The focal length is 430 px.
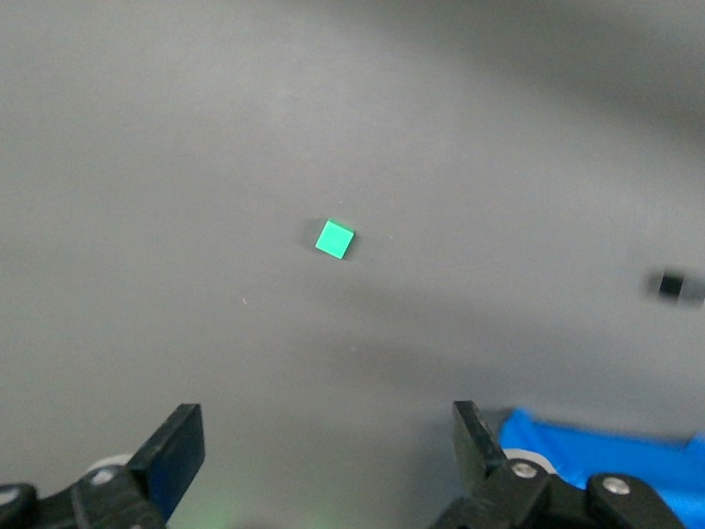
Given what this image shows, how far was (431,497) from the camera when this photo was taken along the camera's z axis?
25.43 inches

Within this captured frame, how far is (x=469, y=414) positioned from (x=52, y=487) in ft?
2.502

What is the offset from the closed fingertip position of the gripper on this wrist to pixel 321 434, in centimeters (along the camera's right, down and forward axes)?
(-4.0, 17.9, 45.6)

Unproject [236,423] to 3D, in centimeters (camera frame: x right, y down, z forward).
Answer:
(-17.3, 22.4, 61.6)

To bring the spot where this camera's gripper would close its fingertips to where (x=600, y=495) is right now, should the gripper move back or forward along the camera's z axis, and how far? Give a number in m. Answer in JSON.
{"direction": "back", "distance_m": 0.070}

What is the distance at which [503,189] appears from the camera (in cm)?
53.8

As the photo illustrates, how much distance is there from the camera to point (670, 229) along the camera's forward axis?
55.0cm

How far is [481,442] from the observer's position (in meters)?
0.120

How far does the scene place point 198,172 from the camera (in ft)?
1.746

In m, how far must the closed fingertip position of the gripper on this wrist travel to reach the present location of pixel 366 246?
0.402

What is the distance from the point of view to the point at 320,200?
54.1 cm

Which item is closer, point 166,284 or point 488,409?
point 166,284

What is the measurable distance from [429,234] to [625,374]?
0.349 metres

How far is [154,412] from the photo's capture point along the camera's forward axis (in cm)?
61.1

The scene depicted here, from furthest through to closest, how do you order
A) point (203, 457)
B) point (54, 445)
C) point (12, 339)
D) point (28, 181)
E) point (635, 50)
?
1. point (54, 445)
2. point (12, 339)
3. point (28, 181)
4. point (635, 50)
5. point (203, 457)

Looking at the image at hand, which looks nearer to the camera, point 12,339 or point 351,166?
point 351,166

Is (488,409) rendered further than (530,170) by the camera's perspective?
Yes

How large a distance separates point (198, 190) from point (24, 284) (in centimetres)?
27.4

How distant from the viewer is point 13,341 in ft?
1.918

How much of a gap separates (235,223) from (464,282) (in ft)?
1.014

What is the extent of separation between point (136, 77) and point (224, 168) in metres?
0.145

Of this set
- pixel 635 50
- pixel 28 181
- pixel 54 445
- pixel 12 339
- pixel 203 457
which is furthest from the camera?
pixel 54 445

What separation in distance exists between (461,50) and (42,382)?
71.3 cm

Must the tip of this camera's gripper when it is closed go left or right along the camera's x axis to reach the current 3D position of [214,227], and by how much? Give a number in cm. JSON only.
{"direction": "left", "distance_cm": 17.2}

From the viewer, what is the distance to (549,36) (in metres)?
0.496

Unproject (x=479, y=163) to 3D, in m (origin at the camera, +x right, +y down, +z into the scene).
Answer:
(0.154, -0.131, 0.530)

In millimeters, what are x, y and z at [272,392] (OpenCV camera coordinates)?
(-118, 175, 604)
